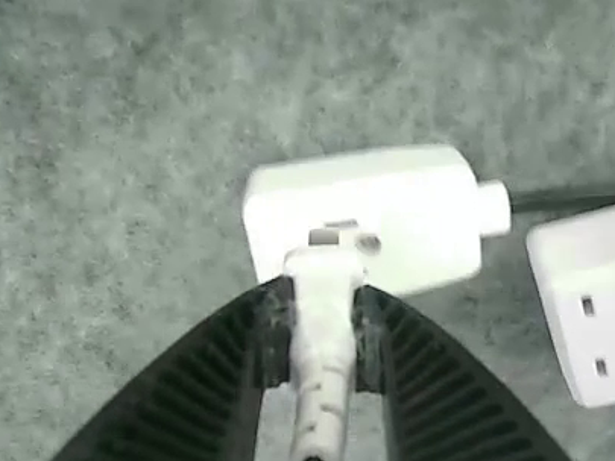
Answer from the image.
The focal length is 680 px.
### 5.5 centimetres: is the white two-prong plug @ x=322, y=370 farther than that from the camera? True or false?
true

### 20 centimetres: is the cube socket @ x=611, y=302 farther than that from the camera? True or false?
false

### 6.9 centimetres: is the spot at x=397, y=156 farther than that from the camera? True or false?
true

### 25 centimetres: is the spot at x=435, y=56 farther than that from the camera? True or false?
false

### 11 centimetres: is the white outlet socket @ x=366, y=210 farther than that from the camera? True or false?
true

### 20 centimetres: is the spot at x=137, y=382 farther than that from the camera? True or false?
false

